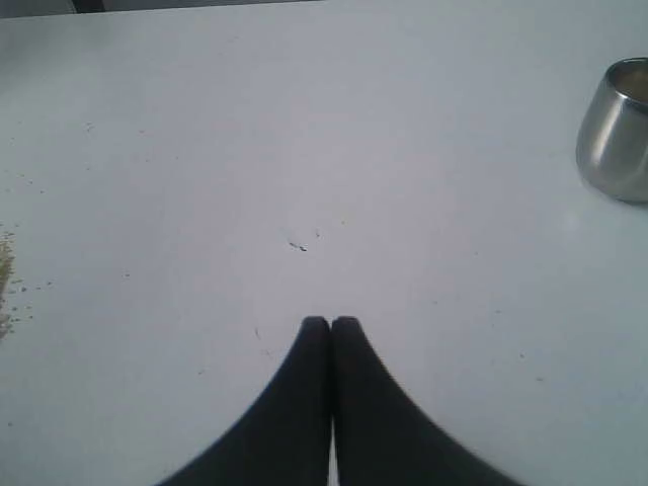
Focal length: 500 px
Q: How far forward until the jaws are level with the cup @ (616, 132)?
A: 20.6 cm.
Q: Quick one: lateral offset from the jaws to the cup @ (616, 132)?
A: 17.7 cm to the right.
